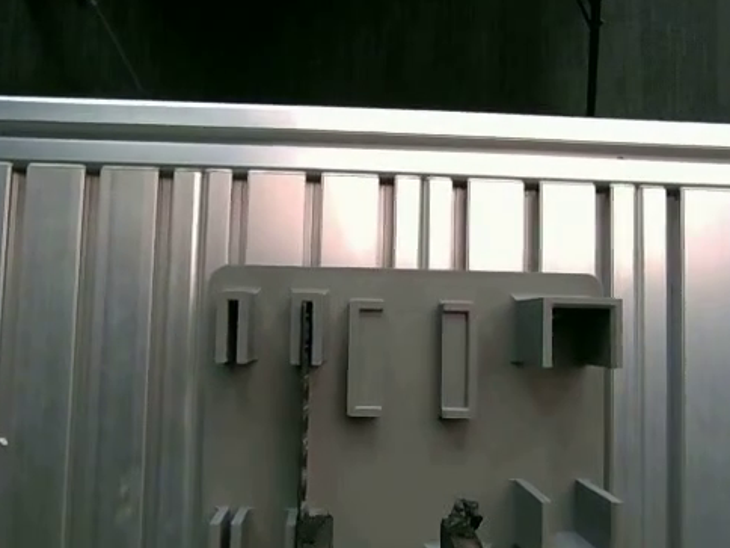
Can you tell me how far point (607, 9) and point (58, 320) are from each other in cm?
122.4

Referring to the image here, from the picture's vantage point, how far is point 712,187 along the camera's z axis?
336 millimetres

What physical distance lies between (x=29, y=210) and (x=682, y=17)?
130.0 centimetres

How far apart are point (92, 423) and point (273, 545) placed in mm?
113

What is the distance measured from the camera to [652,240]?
1.086 ft

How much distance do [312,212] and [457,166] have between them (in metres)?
0.082

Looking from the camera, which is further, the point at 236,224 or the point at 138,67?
the point at 138,67

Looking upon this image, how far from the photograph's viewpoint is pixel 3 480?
0.980ft

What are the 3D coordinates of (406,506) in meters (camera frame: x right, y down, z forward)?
(0.021, 0.119, 0.306)

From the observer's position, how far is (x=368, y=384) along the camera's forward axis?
0.982 ft

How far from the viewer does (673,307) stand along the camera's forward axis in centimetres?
33.2

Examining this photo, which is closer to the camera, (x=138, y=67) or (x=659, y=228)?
(x=659, y=228)

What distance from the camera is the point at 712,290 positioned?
0.331 m

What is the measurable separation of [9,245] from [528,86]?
1.048 metres

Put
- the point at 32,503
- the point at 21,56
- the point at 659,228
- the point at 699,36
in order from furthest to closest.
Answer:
1. the point at 699,36
2. the point at 21,56
3. the point at 659,228
4. the point at 32,503

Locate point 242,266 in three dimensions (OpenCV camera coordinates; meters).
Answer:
(-0.064, -0.004, 0.309)

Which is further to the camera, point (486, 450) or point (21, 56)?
point (21, 56)

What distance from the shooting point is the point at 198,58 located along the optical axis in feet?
3.689

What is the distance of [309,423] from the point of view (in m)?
0.305

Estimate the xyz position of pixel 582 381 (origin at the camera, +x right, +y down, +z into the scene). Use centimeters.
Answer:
(11.4, 5.6, 31.7)

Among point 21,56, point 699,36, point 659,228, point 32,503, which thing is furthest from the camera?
point 699,36

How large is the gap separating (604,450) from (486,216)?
138mm

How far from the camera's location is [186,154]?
31.6 cm
